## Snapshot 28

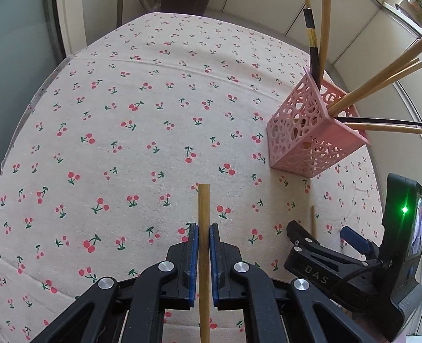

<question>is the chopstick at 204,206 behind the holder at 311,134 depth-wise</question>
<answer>no</answer>
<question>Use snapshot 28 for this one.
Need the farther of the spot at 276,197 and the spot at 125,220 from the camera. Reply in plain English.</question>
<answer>My answer is the spot at 276,197.</answer>
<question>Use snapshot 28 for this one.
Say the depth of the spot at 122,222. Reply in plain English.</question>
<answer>Around 15.1 cm.</answer>
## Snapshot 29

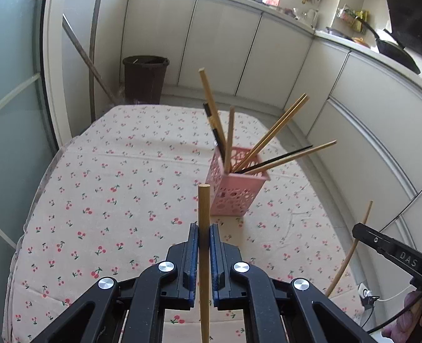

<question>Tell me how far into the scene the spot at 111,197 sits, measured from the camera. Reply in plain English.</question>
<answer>It's 29.8 cm away.</answer>
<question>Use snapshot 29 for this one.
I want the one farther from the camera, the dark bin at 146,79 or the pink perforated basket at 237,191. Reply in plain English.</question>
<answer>The dark bin is farther.</answer>
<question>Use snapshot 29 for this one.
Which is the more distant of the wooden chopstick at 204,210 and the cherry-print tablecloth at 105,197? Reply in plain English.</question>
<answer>The cherry-print tablecloth.</answer>
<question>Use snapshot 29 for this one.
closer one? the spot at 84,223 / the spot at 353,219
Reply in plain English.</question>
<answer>the spot at 84,223</answer>
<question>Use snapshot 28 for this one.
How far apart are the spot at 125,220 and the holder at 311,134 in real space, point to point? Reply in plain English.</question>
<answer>About 18.2 cm.</answer>
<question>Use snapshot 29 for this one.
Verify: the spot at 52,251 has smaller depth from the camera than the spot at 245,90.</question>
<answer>yes</answer>
